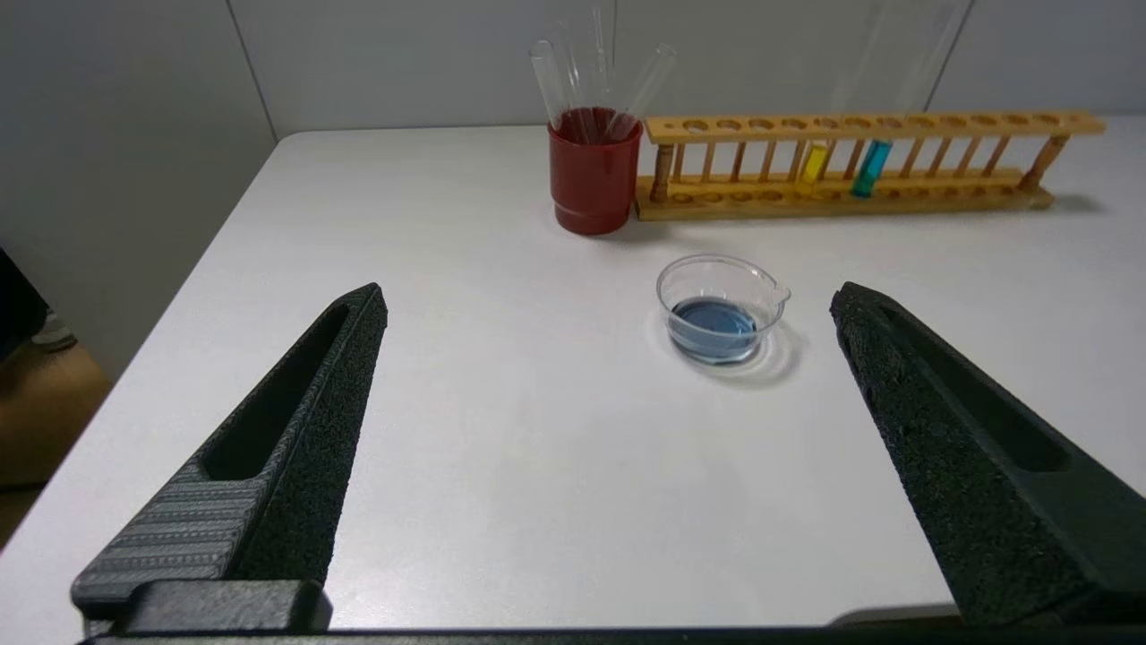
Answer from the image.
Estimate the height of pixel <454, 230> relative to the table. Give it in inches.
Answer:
Its height is 0.0 inches.
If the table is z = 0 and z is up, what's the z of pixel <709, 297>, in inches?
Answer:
It's 0.0 inches up.
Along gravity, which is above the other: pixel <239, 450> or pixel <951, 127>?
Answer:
It's pixel <239, 450>.
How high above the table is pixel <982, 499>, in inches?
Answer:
Its height is 8.9 inches.
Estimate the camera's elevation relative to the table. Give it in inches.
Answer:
It's 11.7 inches up.
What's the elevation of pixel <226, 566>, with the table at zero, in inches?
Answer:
Its height is 9.2 inches.
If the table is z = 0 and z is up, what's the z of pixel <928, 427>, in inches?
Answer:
Its height is 8.8 inches.
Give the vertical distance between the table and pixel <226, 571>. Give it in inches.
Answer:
Its height is 9.2 inches.
